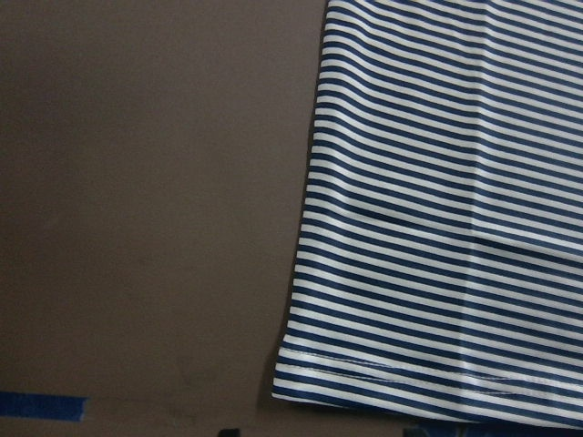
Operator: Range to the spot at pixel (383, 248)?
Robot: The spot at pixel (383, 248) sits about 20.4 cm away.
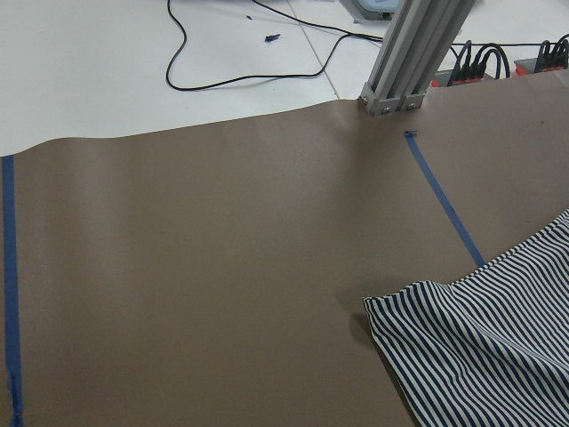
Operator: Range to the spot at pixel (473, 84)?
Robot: The spot at pixel (473, 84) sits about 52.2 cm away.
